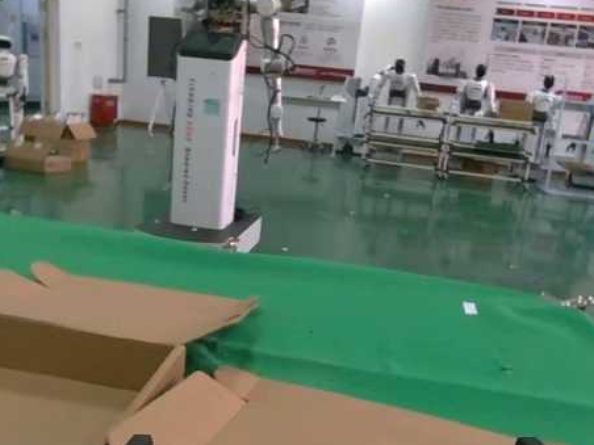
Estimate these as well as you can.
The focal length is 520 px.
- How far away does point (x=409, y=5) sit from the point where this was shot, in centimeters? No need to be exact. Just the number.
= 638
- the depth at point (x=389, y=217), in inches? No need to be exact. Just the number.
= 169
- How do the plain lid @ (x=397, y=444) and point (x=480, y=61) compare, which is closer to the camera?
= plain lid @ (x=397, y=444)
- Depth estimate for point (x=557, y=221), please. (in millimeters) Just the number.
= 4700
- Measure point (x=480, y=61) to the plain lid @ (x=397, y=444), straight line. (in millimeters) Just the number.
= 6700
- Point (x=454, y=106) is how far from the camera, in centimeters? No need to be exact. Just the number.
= 618
